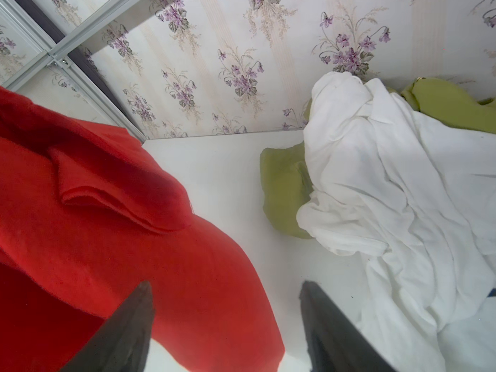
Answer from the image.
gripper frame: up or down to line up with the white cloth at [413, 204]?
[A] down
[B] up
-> [A] down
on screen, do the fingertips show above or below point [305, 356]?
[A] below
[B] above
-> [B] above
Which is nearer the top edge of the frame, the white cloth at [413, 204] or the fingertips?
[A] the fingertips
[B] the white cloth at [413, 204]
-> [B] the white cloth at [413, 204]
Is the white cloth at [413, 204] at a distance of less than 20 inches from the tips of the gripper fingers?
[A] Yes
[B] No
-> [A] Yes
